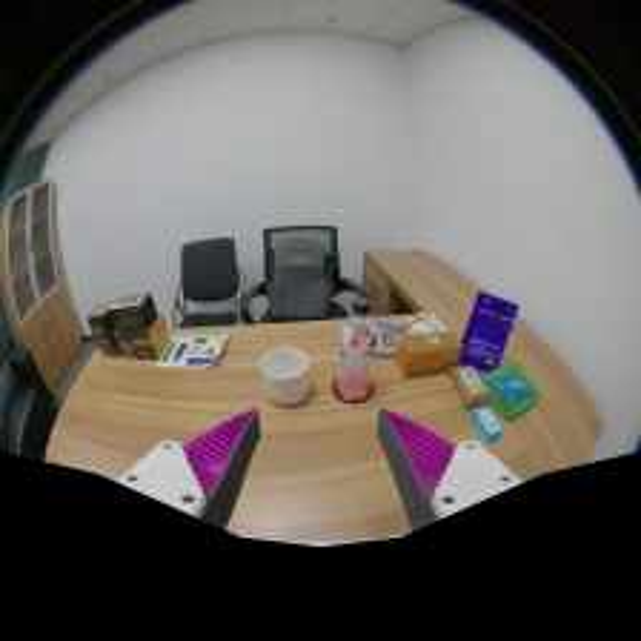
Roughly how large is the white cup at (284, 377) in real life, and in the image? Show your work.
True size ≈ 11.0 cm
Opposite edges: (284, 347), (284, 402)
Apparent size = 402 − 347 = 55 px
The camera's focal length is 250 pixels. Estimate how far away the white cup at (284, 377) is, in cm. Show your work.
Depth = focal length × true size ÷ apparent size = 250 × 11.0 ÷ 55 = 50.0 cm
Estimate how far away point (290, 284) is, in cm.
124.3
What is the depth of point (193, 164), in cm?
127.5
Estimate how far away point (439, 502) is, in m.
0.06
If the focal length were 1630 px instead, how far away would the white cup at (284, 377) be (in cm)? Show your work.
Depth = focal length × true size ÷ apparent size = 1630 × 11.0 ÷ 55 = 326.0 cm
